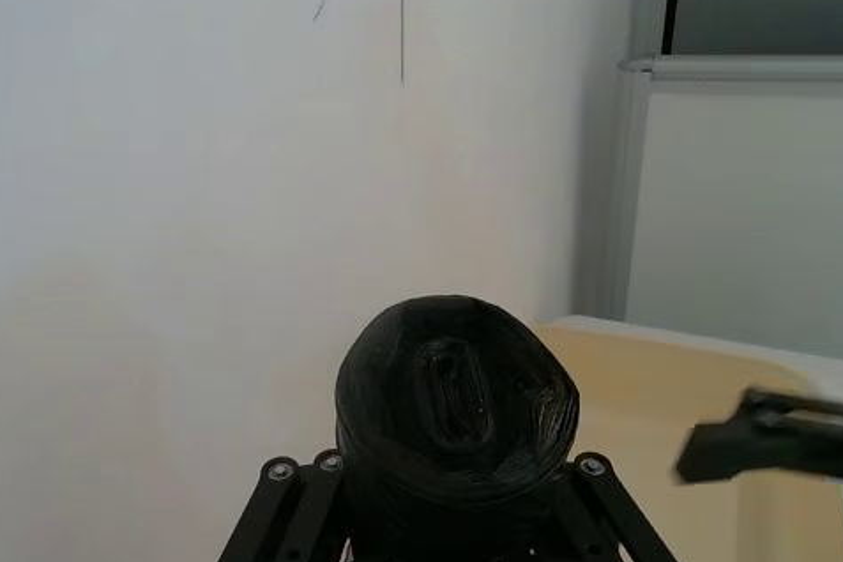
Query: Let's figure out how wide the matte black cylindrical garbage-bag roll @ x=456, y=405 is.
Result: 4 cm
